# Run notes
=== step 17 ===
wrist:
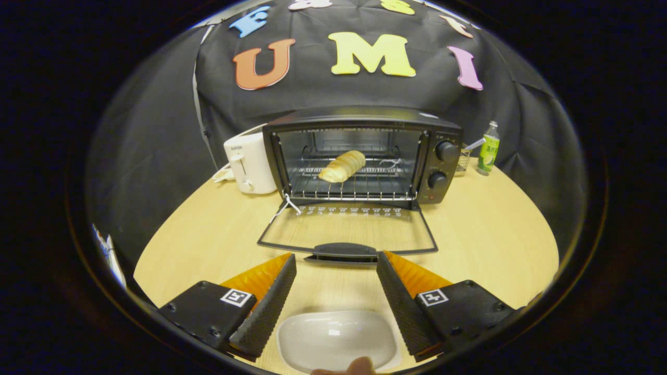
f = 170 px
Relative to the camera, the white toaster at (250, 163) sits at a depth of 32.8 centimeters.
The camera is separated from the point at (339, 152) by 47.0 centimeters.
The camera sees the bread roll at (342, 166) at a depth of 29.6 centimeters.
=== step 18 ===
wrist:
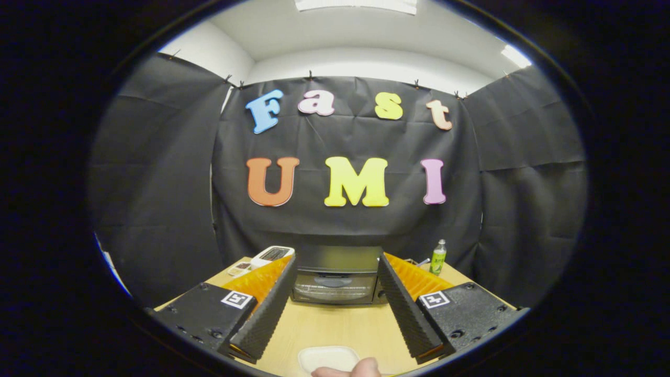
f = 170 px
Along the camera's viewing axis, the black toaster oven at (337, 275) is 42.1 centimeters out.
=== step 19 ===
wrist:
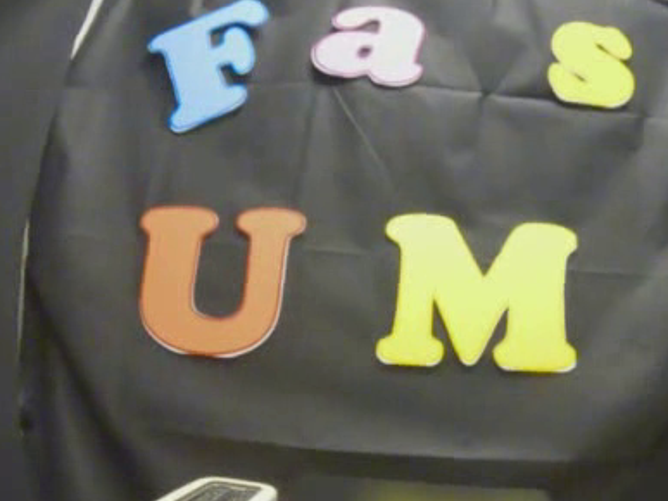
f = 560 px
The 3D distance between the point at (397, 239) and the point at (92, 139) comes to 68.8 centimeters.
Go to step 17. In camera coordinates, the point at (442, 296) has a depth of 5.7 centimeters.
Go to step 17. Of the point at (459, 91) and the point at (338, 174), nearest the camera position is the point at (338, 174).
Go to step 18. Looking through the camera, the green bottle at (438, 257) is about 57.8 centimeters away.
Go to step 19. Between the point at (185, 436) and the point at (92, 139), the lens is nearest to the point at (185, 436).
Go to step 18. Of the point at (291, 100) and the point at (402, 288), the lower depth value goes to the point at (402, 288).
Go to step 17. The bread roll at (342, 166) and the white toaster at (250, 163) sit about 20.3 centimeters from each other.
